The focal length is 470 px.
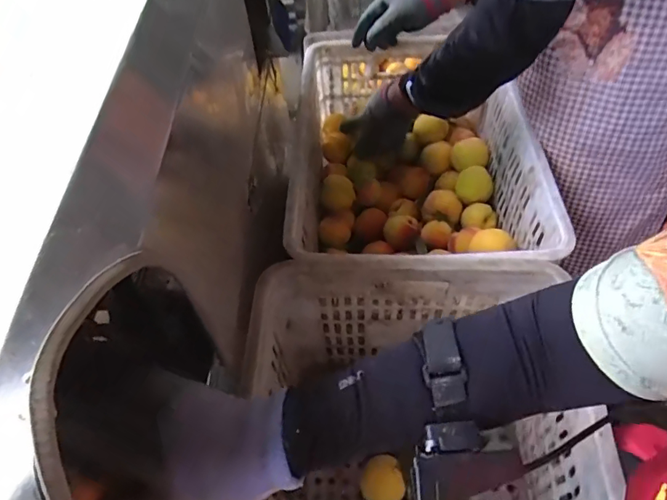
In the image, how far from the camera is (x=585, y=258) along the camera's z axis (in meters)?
0.777

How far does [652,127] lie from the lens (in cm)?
63.4

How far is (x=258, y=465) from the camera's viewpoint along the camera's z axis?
0.936 feet

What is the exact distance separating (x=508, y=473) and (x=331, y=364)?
0.472m

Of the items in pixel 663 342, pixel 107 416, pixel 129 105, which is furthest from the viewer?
pixel 129 105

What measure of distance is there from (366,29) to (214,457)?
739 mm

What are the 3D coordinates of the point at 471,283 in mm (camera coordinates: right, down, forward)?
(165, 40, 565)

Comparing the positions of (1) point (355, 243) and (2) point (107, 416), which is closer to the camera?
(2) point (107, 416)

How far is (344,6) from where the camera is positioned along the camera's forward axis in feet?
6.681

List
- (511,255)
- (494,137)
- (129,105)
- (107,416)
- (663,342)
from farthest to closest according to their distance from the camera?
1. (494,137)
2. (129,105)
3. (511,255)
4. (107,416)
5. (663,342)

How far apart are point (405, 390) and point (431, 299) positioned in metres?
0.312

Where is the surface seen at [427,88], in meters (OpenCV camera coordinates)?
(0.140, -0.242, 0.709)

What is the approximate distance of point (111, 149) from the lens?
2.324 feet

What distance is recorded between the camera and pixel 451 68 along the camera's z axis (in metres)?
0.631

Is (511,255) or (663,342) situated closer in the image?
(663,342)

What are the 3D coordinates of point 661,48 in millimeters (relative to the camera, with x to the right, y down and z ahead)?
(406, -249, 586)

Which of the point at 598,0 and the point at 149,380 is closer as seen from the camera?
the point at 149,380

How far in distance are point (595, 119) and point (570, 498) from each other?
1.565 feet

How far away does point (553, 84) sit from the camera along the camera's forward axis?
0.678 metres

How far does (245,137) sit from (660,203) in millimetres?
659

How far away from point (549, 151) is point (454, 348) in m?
0.514

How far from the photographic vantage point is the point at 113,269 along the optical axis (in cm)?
24.0

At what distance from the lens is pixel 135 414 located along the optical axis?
0.933 feet
